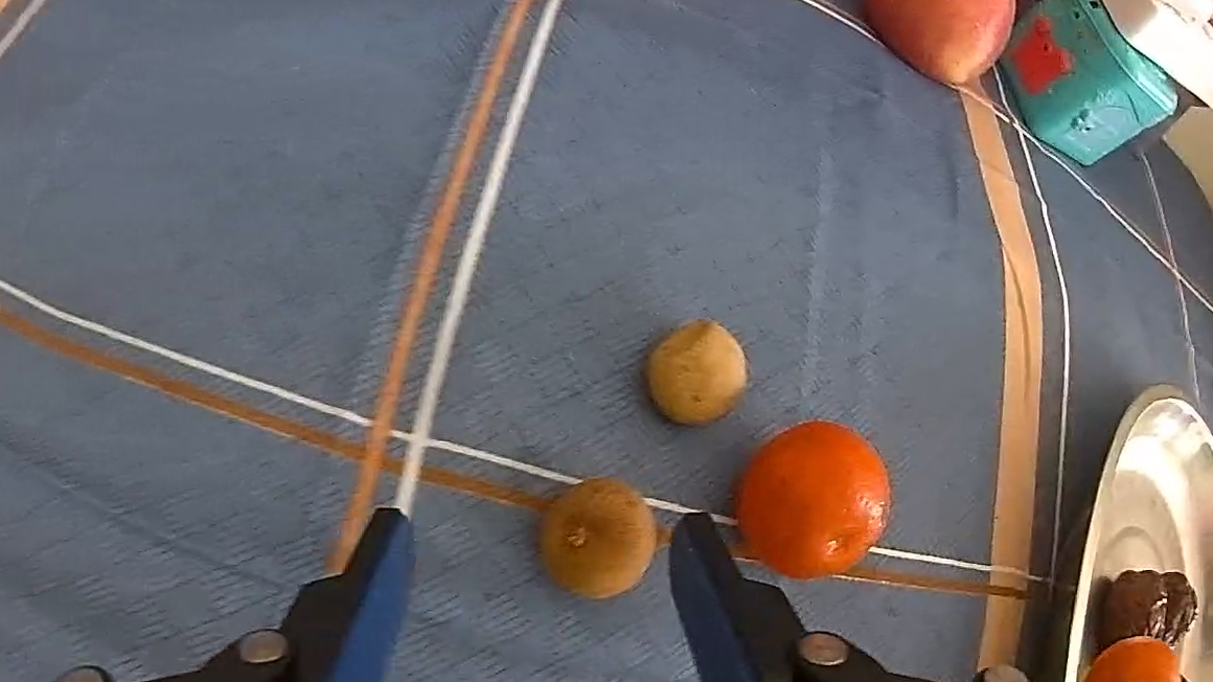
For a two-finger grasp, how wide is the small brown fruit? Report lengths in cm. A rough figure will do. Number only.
3
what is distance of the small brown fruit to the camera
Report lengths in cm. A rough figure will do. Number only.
13
